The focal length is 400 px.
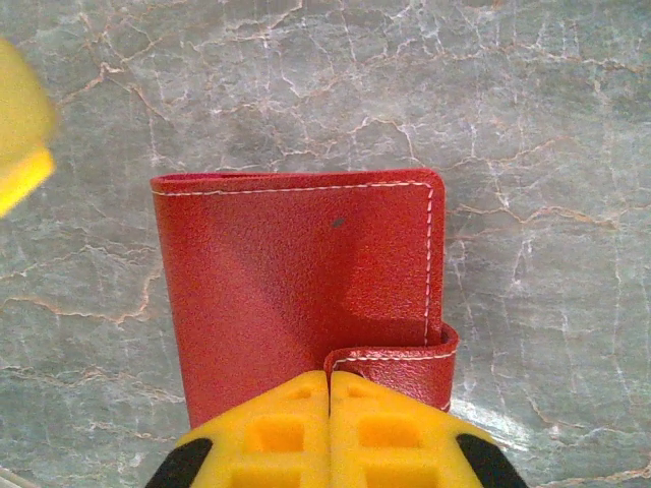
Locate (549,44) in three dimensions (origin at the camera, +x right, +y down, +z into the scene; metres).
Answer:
(0.080, -0.071, 0.143)

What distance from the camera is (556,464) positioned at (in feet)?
0.506

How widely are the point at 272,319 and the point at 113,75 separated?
166 millimetres

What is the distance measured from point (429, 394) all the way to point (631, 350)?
0.317 feet

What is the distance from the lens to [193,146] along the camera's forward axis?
0.610 feet

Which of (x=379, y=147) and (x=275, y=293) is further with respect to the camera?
(x=379, y=147)

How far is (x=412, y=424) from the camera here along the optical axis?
0.228 ft

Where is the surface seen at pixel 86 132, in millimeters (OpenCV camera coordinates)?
(-124, -55, 202)

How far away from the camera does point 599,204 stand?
0.469 ft

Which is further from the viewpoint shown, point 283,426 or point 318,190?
point 318,190

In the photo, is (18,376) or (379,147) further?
(18,376)

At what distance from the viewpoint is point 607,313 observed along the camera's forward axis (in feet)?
0.476

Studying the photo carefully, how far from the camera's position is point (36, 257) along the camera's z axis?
21.8cm

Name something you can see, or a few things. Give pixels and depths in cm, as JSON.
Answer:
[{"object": "small red folding card holder", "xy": [295, 275], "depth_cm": 9.7}]

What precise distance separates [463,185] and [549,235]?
37 mm

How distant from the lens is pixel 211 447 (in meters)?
0.061

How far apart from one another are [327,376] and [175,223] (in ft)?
0.173

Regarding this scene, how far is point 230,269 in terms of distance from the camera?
0.321 ft
